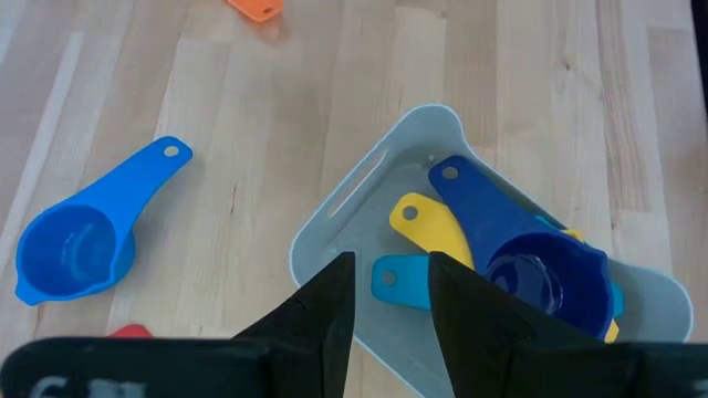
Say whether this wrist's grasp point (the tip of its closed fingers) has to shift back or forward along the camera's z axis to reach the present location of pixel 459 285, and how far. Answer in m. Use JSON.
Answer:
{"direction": "back", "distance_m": 0.029}

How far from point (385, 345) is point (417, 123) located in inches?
5.36

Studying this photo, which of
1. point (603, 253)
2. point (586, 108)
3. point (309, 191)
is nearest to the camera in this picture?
point (603, 253)

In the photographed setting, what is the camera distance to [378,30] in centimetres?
32.3

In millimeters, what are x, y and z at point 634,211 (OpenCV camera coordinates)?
(227, 7, 290)

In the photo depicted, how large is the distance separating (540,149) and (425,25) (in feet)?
0.497

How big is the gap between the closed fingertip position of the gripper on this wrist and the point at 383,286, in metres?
0.124

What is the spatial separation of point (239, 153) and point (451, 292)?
0.244 metres

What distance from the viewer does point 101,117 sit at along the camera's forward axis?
0.959ft

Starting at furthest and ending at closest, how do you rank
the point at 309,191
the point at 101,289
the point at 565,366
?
the point at 309,191, the point at 101,289, the point at 565,366

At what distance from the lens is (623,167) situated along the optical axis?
30.0 centimetres

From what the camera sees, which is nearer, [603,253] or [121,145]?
[603,253]

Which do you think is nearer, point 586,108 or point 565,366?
point 565,366

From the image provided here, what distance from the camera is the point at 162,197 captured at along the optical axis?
27.8 cm

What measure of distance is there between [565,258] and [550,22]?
241mm

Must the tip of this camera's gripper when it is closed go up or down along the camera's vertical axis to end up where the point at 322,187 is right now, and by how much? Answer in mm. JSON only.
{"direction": "up", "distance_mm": 31}

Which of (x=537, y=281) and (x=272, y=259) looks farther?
(x=272, y=259)

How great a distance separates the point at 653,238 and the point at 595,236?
4.8 centimetres

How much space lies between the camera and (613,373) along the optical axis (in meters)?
0.039

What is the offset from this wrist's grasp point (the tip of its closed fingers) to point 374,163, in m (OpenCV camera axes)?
(0.001, -0.044, 0.118)

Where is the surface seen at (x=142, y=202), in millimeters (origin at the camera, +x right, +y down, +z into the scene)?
(-146, 0, 241)

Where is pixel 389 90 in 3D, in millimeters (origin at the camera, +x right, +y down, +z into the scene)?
(28, -97, 309)

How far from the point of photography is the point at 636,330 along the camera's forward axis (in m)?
0.209

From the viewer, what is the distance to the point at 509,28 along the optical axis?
33.1cm

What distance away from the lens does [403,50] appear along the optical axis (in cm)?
31.9

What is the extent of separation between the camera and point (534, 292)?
23.8 centimetres

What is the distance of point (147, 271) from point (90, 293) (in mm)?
41
